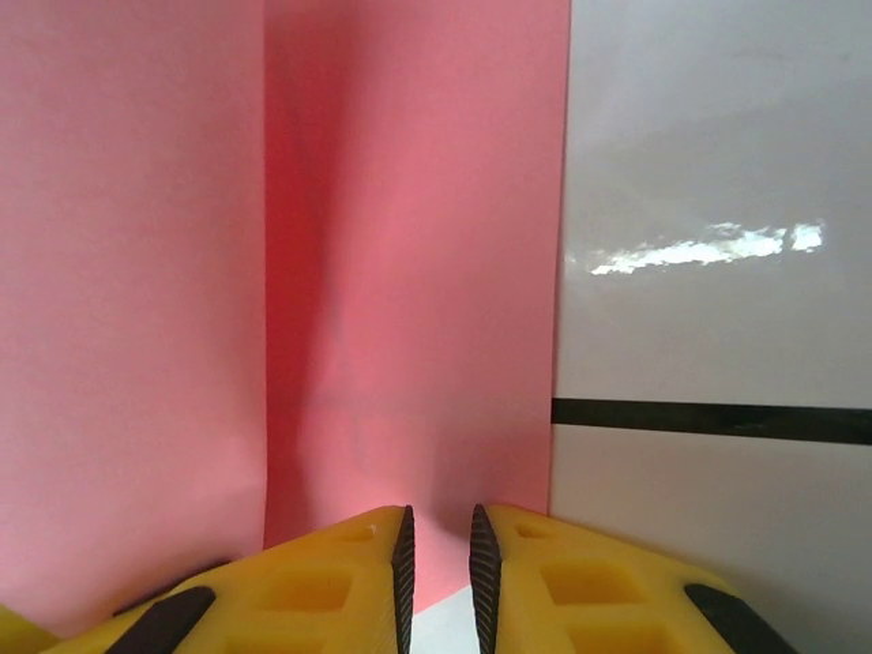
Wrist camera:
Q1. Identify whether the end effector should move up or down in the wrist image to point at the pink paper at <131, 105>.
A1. It has to go up to point at the pink paper at <131, 105>.

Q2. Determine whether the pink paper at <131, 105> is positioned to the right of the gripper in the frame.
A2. no

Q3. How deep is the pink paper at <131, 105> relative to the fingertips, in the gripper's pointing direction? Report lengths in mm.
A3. Close to 8 mm.

